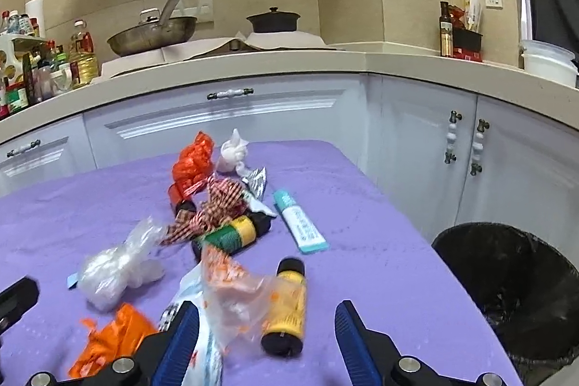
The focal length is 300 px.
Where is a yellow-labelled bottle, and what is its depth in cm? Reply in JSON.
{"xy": [284, 330], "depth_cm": 15.4}
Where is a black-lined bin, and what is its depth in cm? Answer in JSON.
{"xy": [522, 271], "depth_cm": 35.3}
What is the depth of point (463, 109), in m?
0.480
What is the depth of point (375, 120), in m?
0.812
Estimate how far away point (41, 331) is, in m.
0.176
